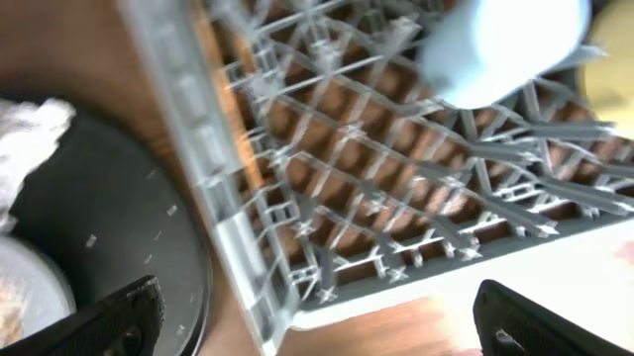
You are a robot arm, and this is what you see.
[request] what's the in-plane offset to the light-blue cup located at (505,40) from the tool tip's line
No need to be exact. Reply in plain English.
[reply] Needs 10 centimetres to the right and 7 centimetres up to point at the light-blue cup located at (505,40).
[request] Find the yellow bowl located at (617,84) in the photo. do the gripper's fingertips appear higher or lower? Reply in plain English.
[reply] In the photo, the gripper's fingertips appear lower than the yellow bowl located at (617,84).
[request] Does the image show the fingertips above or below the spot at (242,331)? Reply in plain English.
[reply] In the image, the fingertips are above the spot at (242,331).
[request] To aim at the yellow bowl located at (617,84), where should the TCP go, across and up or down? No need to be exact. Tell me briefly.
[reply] Approximately 21 centimetres to the right and 4 centimetres up.
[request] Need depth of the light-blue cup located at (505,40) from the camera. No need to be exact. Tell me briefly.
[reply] Maybe 17 centimetres.
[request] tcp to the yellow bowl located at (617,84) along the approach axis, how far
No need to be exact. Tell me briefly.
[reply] Roughly 16 centimetres ahead of the tips.
